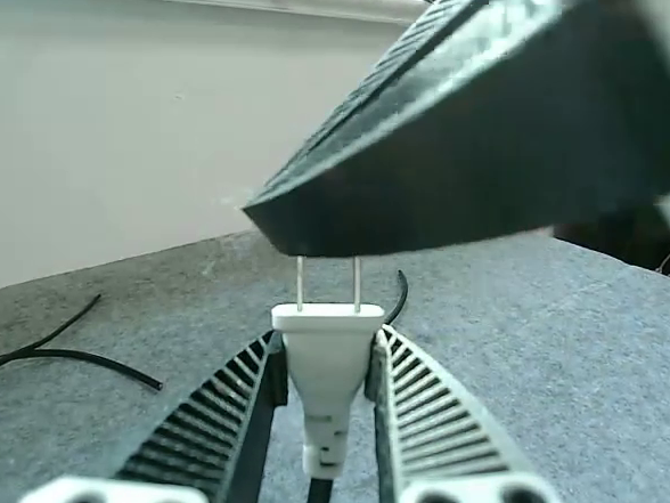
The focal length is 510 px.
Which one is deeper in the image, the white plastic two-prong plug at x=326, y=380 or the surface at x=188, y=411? white plastic two-prong plug at x=326, y=380
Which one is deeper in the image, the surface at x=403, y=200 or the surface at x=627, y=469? surface at x=627, y=469
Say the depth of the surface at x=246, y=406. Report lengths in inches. 4
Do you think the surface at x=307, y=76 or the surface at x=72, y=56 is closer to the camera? surface at x=72, y=56
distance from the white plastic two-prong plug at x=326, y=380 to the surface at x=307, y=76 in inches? 20
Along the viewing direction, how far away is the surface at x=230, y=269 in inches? 21
